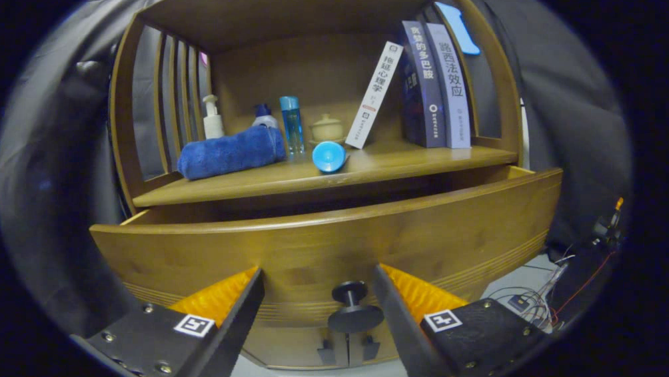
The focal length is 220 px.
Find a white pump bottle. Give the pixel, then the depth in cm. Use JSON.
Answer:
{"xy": [212, 118], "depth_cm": 41.0}

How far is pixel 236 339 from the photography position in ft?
0.230

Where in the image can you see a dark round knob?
(353, 308)

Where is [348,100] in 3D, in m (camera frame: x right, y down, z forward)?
(0.040, -0.257, 0.515)

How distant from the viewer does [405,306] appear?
0.089m

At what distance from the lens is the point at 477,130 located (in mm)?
312

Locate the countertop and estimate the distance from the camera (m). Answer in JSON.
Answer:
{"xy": [420, 161], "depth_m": 0.235}

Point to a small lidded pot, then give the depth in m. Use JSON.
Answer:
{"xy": [327, 129], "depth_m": 0.428}

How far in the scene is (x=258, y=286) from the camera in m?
0.123

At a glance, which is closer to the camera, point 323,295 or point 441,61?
point 323,295

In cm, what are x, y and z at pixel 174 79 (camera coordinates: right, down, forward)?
(-30.3, -24.2, 28.2)

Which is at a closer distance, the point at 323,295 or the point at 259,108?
the point at 323,295

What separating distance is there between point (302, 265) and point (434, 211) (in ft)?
0.338

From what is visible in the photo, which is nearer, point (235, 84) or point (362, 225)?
point (362, 225)

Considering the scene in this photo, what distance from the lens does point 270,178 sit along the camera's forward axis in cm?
23.2

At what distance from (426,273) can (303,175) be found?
162 mm

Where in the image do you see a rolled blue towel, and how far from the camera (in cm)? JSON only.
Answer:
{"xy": [230, 152], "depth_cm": 29.1}

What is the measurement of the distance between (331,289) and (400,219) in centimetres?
8.0

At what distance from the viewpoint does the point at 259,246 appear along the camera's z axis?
138 millimetres

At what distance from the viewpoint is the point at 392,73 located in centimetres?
33.4

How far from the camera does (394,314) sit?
0.312 ft

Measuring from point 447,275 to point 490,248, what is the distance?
54mm

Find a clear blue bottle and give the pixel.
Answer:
(291, 125)
